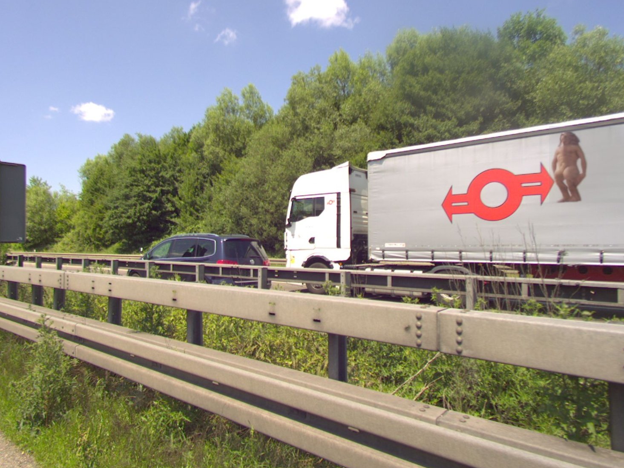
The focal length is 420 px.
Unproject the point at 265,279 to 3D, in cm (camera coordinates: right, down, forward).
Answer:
(-62, 59, 561)

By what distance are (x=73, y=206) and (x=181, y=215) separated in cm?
3410

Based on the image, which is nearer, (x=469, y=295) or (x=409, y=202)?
(x=469, y=295)

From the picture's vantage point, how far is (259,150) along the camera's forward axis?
3079 cm

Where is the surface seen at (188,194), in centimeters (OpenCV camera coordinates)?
(-1146, -360, 3865)

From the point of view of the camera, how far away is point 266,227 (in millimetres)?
28277

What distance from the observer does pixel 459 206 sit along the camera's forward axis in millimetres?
10413

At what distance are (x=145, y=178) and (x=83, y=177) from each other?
2808cm

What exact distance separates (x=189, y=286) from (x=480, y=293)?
397 centimetres

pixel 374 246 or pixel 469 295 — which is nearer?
pixel 469 295

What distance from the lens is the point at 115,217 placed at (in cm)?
4197

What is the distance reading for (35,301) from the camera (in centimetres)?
782

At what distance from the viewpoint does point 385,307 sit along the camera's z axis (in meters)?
10.4

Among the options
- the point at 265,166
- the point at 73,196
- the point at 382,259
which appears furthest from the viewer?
the point at 73,196

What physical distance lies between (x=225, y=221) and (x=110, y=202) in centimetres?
1720

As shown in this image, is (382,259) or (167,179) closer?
(382,259)

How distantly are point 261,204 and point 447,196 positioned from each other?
63.8 ft

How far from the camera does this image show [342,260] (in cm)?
1232

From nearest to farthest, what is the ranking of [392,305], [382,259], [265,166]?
[392,305] → [382,259] → [265,166]

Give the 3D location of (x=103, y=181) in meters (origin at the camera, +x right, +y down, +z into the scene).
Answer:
(-28.07, -6.85, 54.88)

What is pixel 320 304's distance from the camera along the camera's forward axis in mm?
10742

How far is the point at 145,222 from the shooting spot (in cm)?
4076

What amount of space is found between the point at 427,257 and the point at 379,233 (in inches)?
98.4
